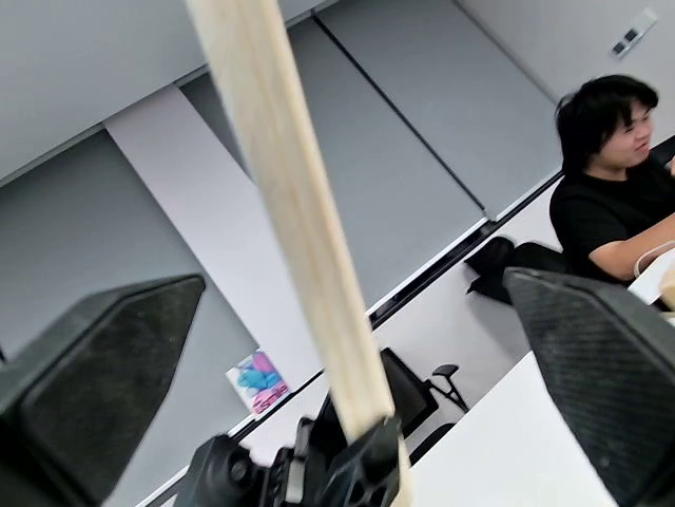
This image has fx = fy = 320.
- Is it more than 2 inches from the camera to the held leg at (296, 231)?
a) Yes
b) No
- a
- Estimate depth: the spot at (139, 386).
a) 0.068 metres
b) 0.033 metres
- a
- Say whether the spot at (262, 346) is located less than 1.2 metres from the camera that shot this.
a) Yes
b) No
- b
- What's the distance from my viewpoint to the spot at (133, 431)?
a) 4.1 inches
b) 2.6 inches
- b
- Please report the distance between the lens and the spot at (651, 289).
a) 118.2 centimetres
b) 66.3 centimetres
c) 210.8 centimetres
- b
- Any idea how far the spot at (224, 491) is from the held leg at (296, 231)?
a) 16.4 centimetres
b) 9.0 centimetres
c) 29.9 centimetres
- a
